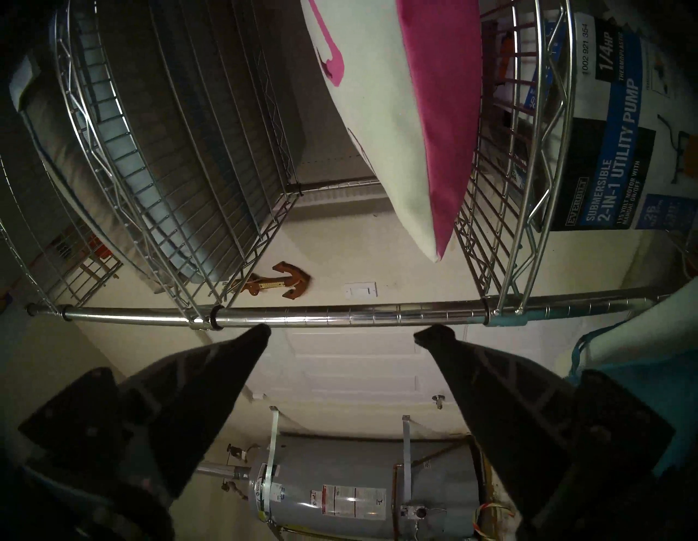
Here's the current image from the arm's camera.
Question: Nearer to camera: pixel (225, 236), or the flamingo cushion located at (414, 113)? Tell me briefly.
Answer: Going with the flamingo cushion located at (414, 113).

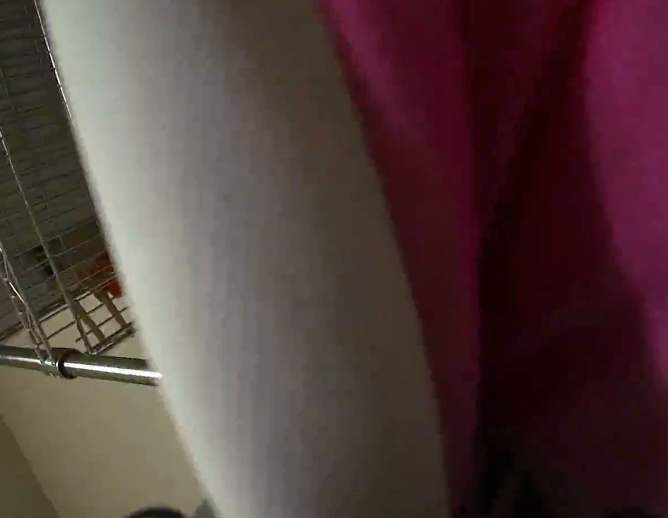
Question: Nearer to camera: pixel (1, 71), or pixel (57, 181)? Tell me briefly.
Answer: Going with pixel (1, 71).

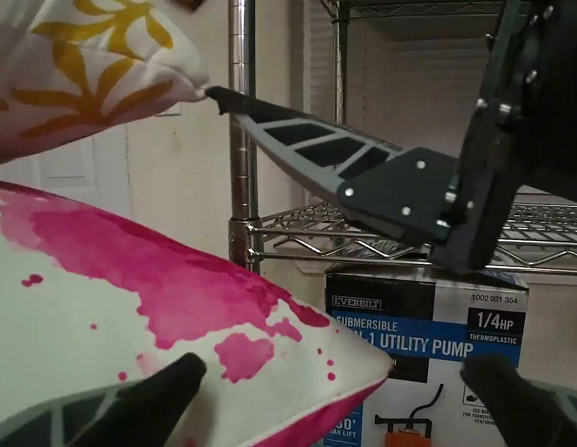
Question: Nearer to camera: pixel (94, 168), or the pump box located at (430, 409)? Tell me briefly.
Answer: Going with the pump box located at (430, 409).

